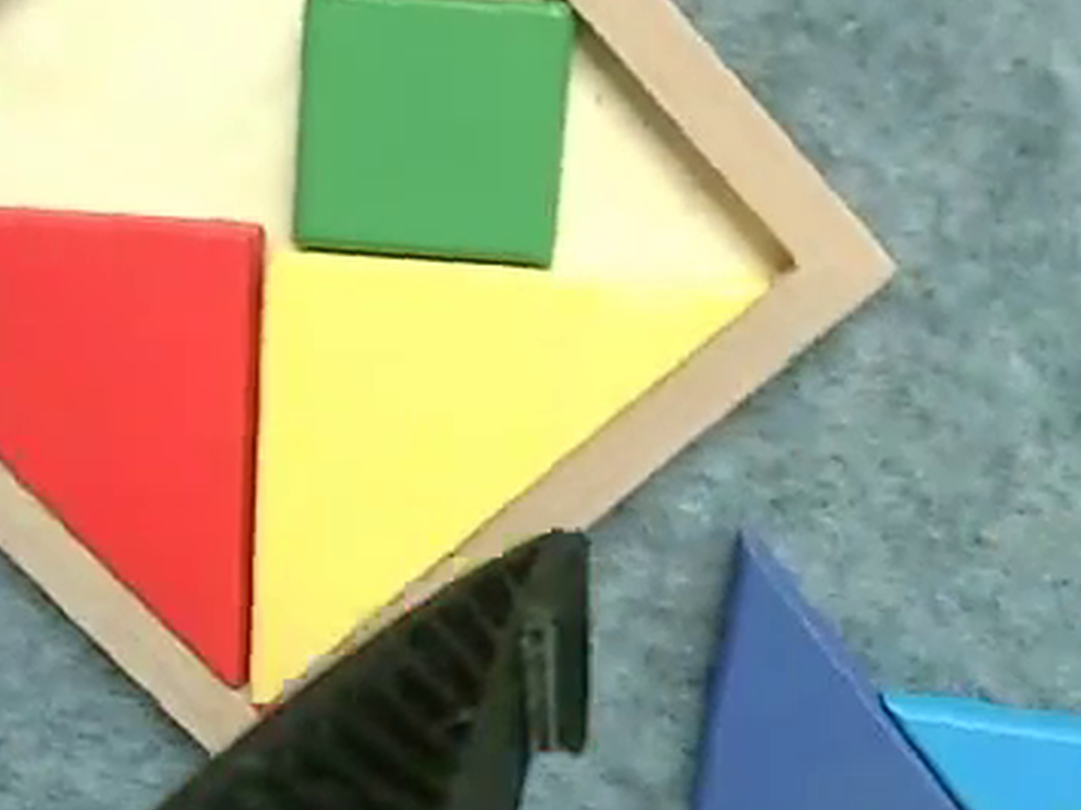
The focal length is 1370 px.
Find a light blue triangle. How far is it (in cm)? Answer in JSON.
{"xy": [1030, 778], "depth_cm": 19.9}
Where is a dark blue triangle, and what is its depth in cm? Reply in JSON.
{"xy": [808, 768], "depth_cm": 19.9}
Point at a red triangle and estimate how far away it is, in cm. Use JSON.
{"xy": [83, 336], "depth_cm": 18.8}
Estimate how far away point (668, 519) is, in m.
0.201
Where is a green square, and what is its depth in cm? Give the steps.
Location: (436, 92)
Edges: (298, 117), (563, 134)
Size in pixels = sqrt((563 - 298)^2 + (134 - 117)^2) = 266 px
True size: about 3.5 cm
Distance from the camera = focal length * true size / size in pixels = 1370 * 3.5 / 266 = 18.0 cm
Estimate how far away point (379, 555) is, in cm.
19.3
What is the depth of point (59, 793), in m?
0.210
